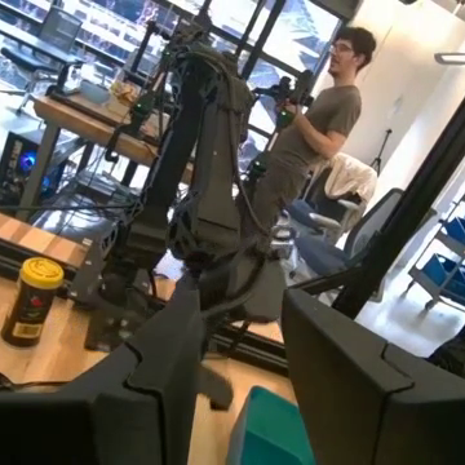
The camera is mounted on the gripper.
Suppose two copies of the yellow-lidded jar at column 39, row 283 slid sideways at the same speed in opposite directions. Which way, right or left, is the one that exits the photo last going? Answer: right
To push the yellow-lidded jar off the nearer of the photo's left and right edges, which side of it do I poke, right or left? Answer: right
